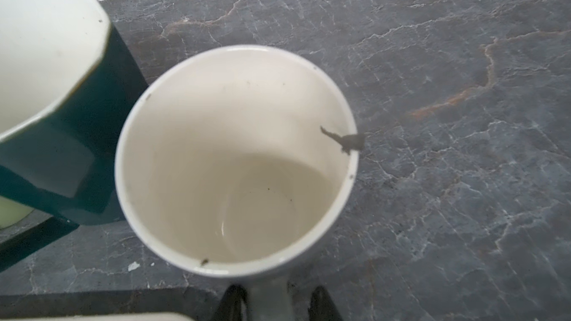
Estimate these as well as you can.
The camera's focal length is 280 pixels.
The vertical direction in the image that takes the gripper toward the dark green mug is up.
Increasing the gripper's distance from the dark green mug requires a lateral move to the right.
